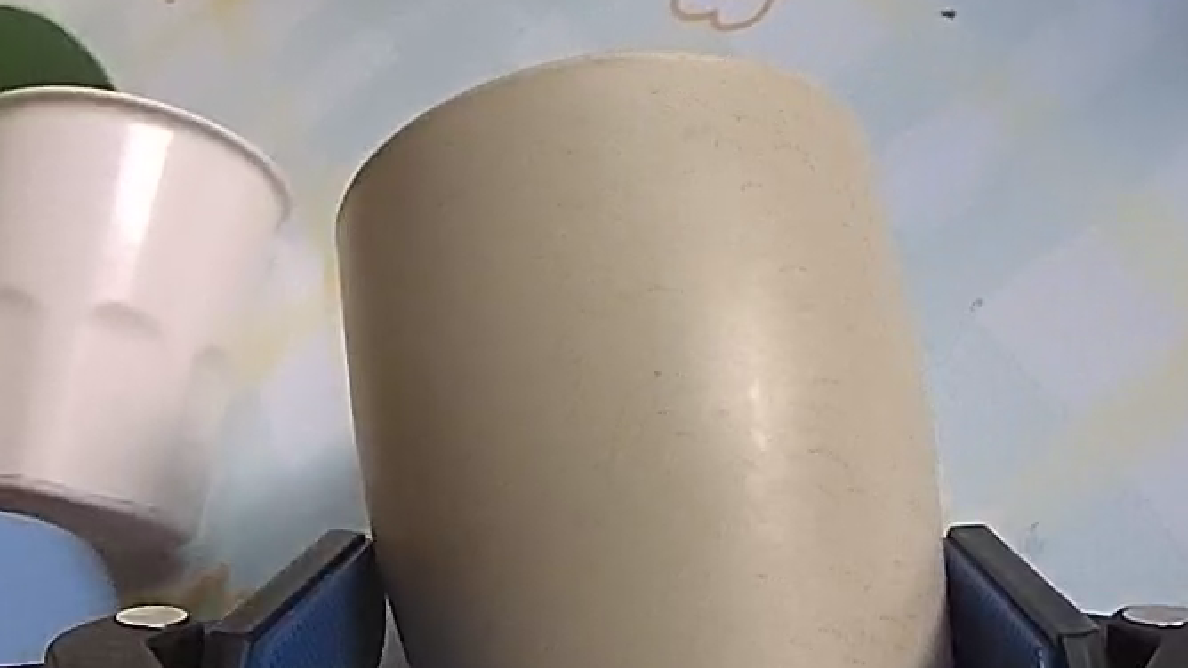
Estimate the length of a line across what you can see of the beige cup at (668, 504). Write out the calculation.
True span: about 5.5 cm
Endpoints: (374, 541), (937, 471)
Span in pixels = sqrt((937 - 374)^2 + (541 - 471)^2) = 567 px
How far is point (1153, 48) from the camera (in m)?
0.204
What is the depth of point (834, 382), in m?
0.120
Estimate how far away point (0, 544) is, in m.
0.169
